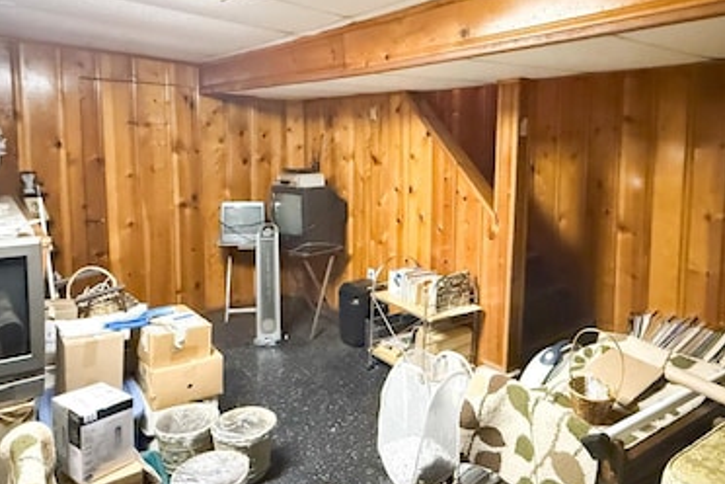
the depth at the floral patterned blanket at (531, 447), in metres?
1.80
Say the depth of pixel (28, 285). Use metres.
1.87
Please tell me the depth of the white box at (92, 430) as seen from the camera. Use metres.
1.86
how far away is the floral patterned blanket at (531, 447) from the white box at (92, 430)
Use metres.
1.42
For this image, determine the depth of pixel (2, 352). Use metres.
1.84
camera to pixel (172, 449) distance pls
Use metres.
2.18
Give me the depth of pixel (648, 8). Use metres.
1.47
